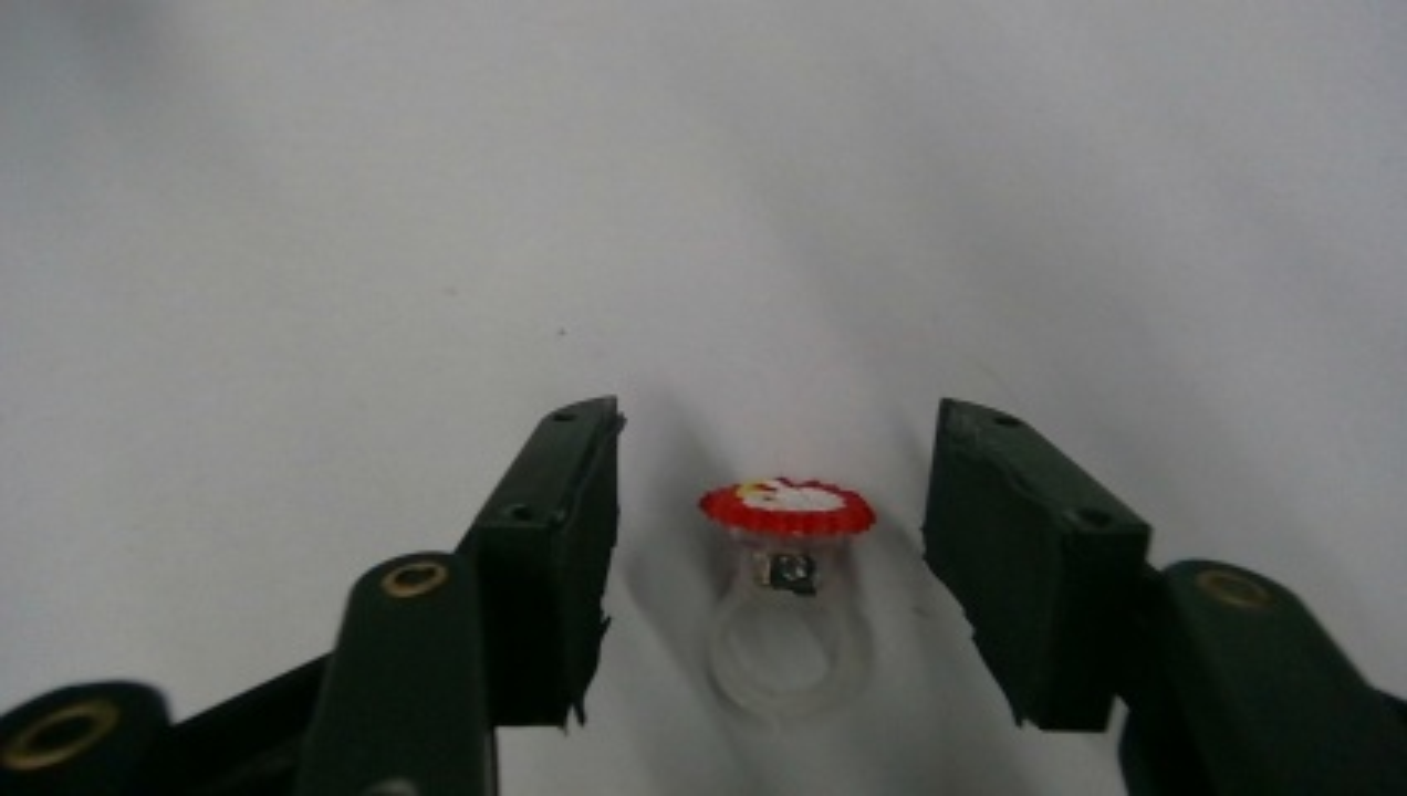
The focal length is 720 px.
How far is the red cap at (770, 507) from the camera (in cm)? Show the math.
True span ≈ 2.3 cm
Endpoints: (701, 507), (867, 507)
Span in the image = 867 − 701 = 166 px
Distance from the camera = focal length × true span / span in the image = 720 × 2.3 / 166 = 10.0 cm
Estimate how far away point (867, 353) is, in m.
0.12
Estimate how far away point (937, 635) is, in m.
0.10
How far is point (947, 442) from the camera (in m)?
0.09
